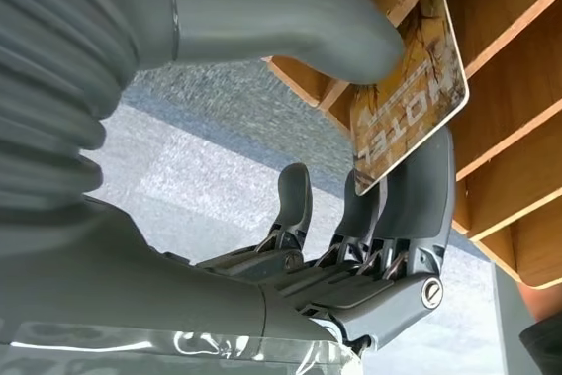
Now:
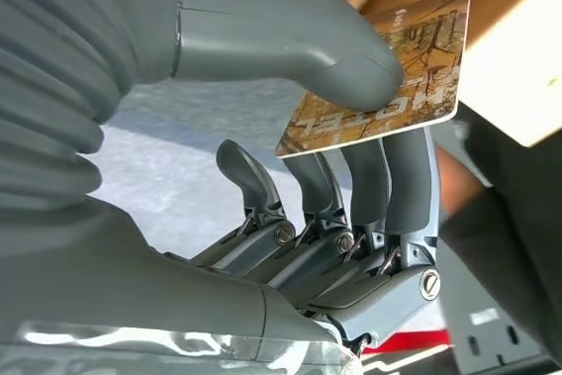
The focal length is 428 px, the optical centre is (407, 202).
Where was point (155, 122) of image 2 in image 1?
[263, 149]
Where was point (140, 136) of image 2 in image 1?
[247, 160]
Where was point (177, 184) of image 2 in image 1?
[271, 207]
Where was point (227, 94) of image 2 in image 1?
[332, 133]
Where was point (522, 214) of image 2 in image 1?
out of view
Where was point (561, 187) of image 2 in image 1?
out of view
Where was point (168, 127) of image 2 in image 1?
[273, 155]
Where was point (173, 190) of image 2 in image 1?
[267, 211]
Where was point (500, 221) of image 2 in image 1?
out of view
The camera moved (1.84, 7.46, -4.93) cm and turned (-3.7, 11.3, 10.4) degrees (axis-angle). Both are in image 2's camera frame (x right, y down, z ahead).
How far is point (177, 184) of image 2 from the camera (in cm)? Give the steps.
In image 1: (271, 207)
Lens distortion: small
Corrected for the turn = (271, 207) rotated by (3.7, -11.3, -10.4) degrees = (172, 213)
Disparity in y = 213 - 184 = 29 px
Pixels from centre = 213 - 202 = 11 px
Depth = (focal length * move down - pixels from centre * move ahead) / disparity = (428 * 7.46 - 11 * (-4.93)) / 29 = (3192.88 - (-54.23)) / 29 = 3247.11 / 29 = 112.0 cm
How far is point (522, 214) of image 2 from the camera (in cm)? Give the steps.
In image 1: out of view, so can't triangulate
Depth by eye ≈ 60.1 cm
